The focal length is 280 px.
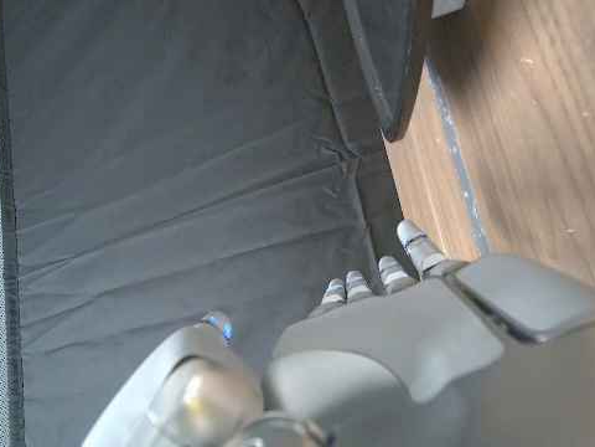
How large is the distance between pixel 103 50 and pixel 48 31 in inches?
7.29

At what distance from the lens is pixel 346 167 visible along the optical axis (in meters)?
0.52

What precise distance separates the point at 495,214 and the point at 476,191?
26mm

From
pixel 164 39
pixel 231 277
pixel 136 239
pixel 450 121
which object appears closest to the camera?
pixel 450 121

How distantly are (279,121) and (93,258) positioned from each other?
1.550ft

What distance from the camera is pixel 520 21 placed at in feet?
0.44

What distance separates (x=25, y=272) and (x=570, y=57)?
0.91 meters

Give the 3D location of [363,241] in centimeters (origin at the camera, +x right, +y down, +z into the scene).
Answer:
(12.2, 3.0, 49.2)

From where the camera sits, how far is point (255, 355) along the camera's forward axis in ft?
1.67

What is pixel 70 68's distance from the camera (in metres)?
0.71

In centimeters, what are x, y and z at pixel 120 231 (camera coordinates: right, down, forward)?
(-36.8, 1.7, 60.7)

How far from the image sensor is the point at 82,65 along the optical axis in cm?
70.5

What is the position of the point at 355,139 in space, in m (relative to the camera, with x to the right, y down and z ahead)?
(0.111, -0.145, 0.519)

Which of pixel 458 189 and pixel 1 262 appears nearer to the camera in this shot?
pixel 458 189

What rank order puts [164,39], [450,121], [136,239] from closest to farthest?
[450,121] < [136,239] < [164,39]

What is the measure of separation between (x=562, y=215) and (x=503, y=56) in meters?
0.09

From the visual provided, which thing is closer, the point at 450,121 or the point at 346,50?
the point at 450,121

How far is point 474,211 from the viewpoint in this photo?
0.739 ft

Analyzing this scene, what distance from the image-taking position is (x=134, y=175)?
619 mm

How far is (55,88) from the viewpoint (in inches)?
28.05

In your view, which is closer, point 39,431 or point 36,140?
point 39,431

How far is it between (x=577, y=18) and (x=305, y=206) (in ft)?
1.42

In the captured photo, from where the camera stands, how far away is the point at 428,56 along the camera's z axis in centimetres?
24.6
